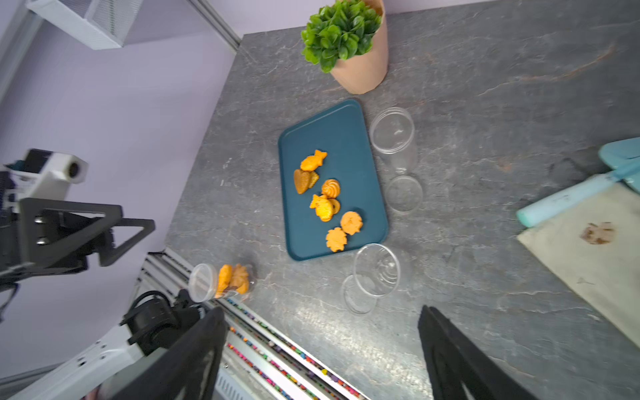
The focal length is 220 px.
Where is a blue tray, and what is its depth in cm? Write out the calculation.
Position in the image: (332, 132)
Edge pixels: (282, 189), (375, 169)
Size in pixels = √((375 - 282)² + (189 - 169)²) = 95 px
Actual size ≈ 22.1 cm
Distance = focal length · actual size / size in pixels = 220 · 22.1 / 95 = 51.2 cm
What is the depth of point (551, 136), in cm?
34.0
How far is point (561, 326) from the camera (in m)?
0.290
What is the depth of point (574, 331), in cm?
28.4
